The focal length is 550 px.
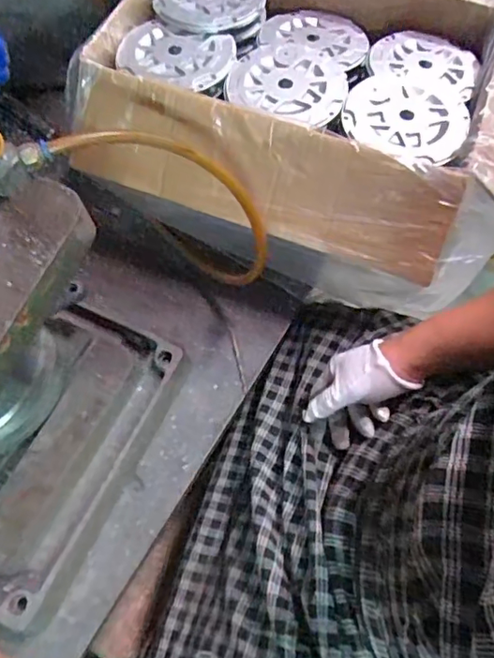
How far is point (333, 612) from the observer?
49.7 cm

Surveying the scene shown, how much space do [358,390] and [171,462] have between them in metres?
0.232

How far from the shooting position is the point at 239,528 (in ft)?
2.142

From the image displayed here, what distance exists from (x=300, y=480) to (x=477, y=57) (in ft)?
1.756

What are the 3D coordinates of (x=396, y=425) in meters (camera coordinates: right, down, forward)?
(0.155, 0.096, 0.565)

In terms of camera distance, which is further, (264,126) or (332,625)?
(264,126)

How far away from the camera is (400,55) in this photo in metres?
0.618

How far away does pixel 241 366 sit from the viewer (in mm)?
677

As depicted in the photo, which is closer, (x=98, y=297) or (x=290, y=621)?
(x=290, y=621)

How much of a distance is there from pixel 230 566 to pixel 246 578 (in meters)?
0.029

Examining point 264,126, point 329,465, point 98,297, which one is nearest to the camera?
point 264,126

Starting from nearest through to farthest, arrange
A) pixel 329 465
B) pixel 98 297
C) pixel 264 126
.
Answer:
pixel 264 126 → pixel 329 465 → pixel 98 297

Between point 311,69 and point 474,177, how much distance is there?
0.758 ft

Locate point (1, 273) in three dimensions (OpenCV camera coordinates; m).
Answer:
(-0.163, -0.039, 0.376)

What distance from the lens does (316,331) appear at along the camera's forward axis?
68.8 cm

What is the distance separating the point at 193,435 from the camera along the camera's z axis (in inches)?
25.45

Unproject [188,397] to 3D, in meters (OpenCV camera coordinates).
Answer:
(-0.065, 0.077, 0.661)

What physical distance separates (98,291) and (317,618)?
446mm

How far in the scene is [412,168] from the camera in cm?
51.7

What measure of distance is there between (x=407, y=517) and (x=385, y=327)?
0.294 m

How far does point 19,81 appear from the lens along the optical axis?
33.62 inches

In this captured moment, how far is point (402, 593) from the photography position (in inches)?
14.19

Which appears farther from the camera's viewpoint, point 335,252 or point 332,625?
point 335,252
